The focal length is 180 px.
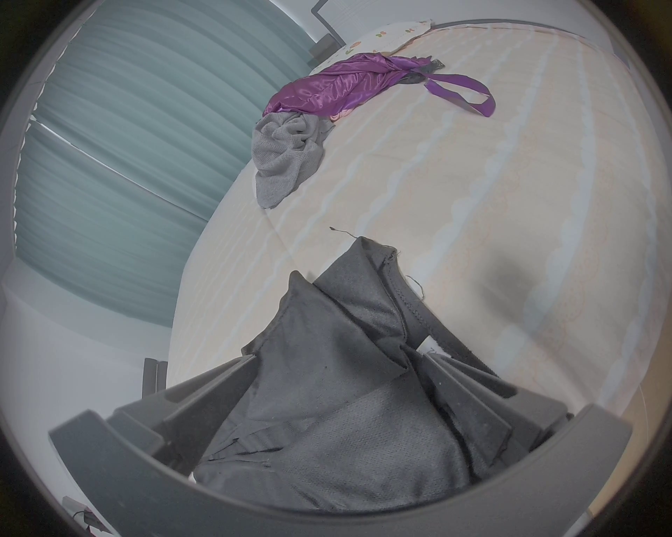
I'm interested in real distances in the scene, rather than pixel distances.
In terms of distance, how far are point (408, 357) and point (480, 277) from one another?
2.75 inches

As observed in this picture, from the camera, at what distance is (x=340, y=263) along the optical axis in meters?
0.166

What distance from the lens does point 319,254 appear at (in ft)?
0.670

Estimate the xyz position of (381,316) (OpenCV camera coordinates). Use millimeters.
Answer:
(32, 34, 122)

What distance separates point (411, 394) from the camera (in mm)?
84

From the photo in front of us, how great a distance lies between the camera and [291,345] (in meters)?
0.169

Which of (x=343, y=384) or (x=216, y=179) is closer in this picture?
(x=343, y=384)

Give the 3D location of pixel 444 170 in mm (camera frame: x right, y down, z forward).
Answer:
(102, -92, 141)

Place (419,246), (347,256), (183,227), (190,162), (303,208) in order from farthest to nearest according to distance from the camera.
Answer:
(183,227)
(190,162)
(303,208)
(347,256)
(419,246)

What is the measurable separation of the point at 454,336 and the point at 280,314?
16.8cm

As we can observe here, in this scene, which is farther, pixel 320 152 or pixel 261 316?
pixel 320 152

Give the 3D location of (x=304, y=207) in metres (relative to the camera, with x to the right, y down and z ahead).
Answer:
(-0.047, -0.092, 0.264)

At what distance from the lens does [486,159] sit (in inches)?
4.57

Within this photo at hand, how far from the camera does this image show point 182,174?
1.071 meters

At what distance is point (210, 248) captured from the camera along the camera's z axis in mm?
604

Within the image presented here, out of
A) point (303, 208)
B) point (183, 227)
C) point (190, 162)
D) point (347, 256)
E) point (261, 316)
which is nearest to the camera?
point (347, 256)

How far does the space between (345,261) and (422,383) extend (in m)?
0.112

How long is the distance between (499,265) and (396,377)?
0.097 metres

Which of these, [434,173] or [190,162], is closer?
[434,173]

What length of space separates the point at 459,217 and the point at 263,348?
0.236 metres

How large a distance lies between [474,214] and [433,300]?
0.240ft

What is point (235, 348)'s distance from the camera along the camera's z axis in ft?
0.803

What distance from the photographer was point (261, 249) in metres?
0.298
